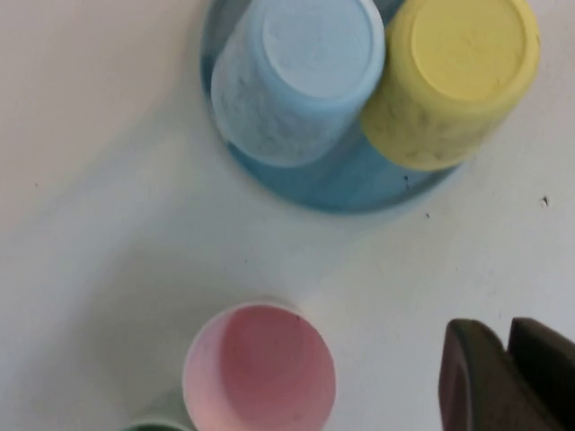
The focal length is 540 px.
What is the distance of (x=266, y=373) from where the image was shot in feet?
1.127

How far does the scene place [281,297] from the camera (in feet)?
1.241

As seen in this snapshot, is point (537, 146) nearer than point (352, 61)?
No

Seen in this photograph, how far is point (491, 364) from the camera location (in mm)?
90

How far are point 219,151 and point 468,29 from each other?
0.641ft

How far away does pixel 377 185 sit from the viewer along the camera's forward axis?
0.374 metres

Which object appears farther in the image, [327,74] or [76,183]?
[76,183]

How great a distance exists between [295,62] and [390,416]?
0.257 m

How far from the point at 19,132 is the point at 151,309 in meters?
0.158

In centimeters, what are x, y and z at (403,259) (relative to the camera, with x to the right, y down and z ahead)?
(8.2, 2.5, 37.5)

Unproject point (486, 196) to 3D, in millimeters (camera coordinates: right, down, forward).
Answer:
(138, -18, 373)

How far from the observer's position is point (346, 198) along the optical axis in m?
0.375

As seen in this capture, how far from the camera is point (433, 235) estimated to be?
0.375m

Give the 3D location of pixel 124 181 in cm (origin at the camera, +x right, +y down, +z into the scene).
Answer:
(-11.4, -2.9, 38.5)

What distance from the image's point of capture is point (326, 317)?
0.378m

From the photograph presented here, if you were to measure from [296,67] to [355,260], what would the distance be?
0.176 m

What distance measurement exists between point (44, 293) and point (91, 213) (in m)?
0.066

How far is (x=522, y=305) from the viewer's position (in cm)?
37.3

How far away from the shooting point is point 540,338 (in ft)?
0.328

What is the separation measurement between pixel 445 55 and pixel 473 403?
0.621 ft

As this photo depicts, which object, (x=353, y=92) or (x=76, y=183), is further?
(x=76, y=183)
